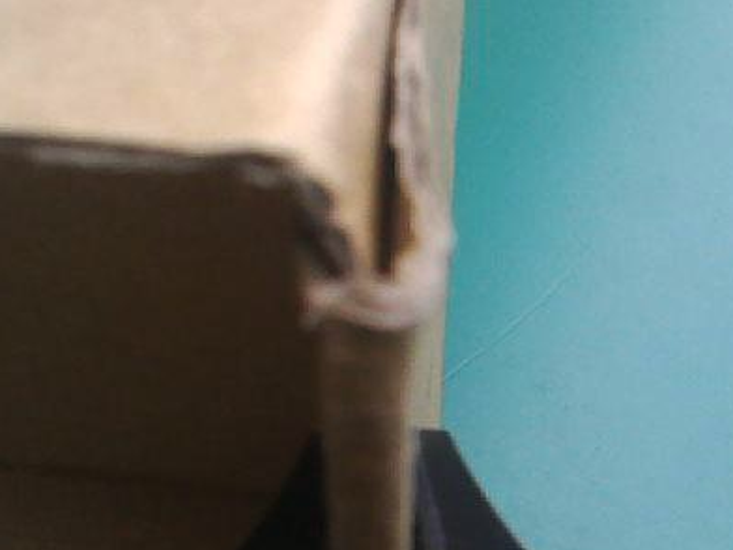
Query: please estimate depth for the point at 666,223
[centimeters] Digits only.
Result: 29
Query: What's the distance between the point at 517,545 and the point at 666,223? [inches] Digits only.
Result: 8
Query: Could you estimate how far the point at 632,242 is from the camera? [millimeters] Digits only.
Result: 282
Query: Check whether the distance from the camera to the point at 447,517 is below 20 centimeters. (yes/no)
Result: yes
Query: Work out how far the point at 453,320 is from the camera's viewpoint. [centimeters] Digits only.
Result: 27
